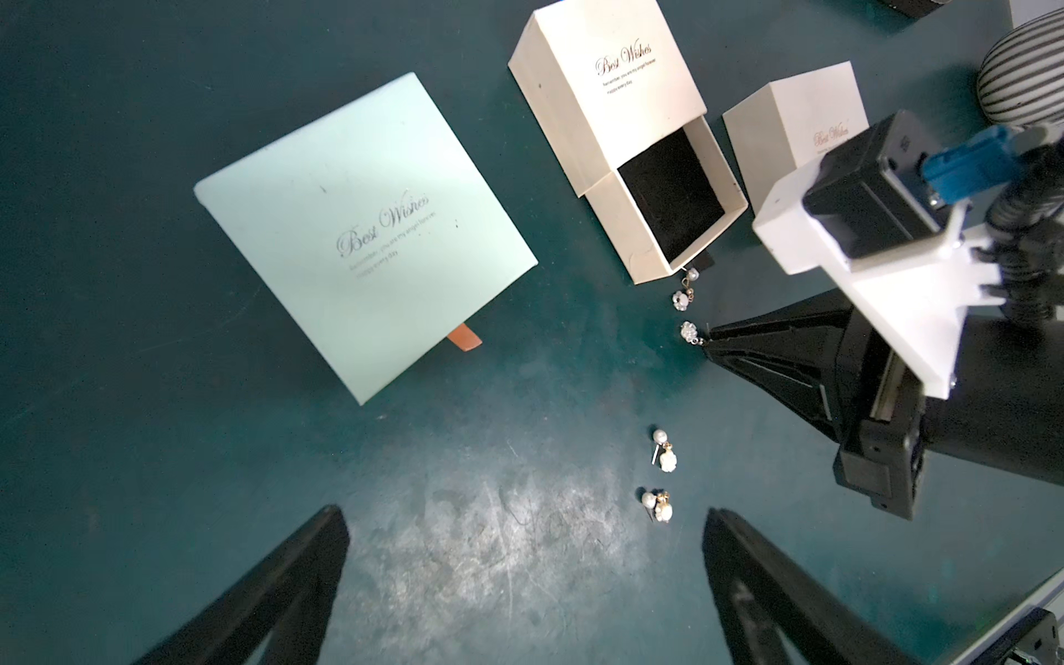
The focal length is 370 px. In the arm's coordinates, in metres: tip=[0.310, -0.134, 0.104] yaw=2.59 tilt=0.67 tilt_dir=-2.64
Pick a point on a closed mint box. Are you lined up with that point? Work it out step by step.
Closed mint box: pixel (363, 230)
Going straight down, the gripper lands at: (457, 454)
Gap right in the image: about -0.045 m
Gap up in the image: about 0.088 m
Image right, in the arm's axes = (cos(yaw), sin(yaw)) = (cos(2.59), sin(2.59)) = (-0.852, 0.524)
Image up, in the arm's axes = (-sin(yaw), cos(yaw)) = (-0.524, -0.852)
Move = gap right * image right + gap up * image up = -0.045 * (-0.852, 0.524) + 0.088 * (-0.524, -0.852) = (-0.008, -0.099) m
New position = tip + move = (0.310, -0.134) + (-0.008, -0.099) = (0.302, -0.233) m
Length of the move = sqrt((-0.008)^2 + (-0.099)^2) = 0.099 m
Lined up (within 0.02 m)? 0.099 >= 0.02, so no
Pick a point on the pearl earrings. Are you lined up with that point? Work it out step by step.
Pearl earrings: pixel (669, 460)
Going straight down, the gripper lands at: (457, 454)
Gap right in the image: about 0.126 m
Gap up in the image: about -0.012 m
Image right, in the arm's axes = (cos(yaw), sin(yaw)) = (cos(2.59), sin(2.59)) = (-0.852, 0.524)
Image up, in the arm's axes = (-sin(yaw), cos(yaw)) = (-0.524, -0.852)
Move = gap right * image right + gap up * image up = 0.126 * (-0.852, 0.524) + (-0.012) * (-0.524, -0.852) = (-0.101, 0.076) m
New position = tip + move = (0.310, -0.134) + (-0.101, 0.076) = (0.209, -0.058) m
Length of the move = sqrt((-0.101)^2 + 0.076^2) = 0.126 m
Lined up (within 0.02 m)? 0.126 >= 0.02, so no
